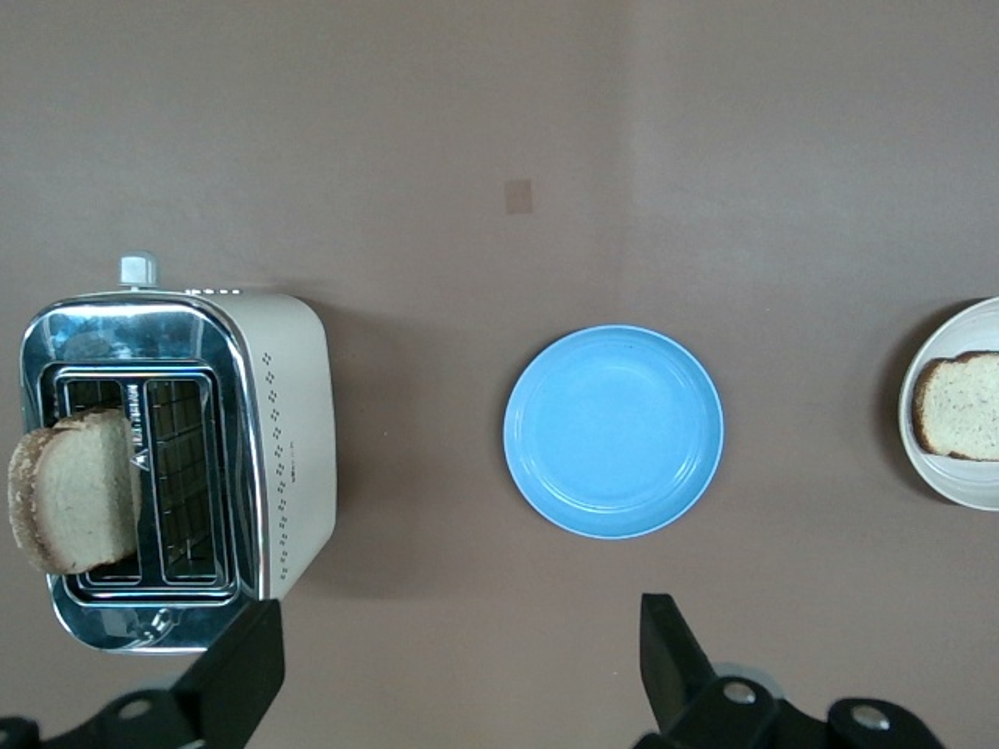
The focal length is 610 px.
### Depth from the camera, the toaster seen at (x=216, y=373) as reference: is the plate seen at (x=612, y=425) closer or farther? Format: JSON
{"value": "farther"}

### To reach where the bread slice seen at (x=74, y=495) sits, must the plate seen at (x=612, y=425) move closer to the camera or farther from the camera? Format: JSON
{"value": "closer"}

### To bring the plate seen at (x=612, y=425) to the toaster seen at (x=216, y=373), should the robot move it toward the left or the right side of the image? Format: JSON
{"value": "left"}

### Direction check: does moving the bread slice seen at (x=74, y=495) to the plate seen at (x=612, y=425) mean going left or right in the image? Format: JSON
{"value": "right"}

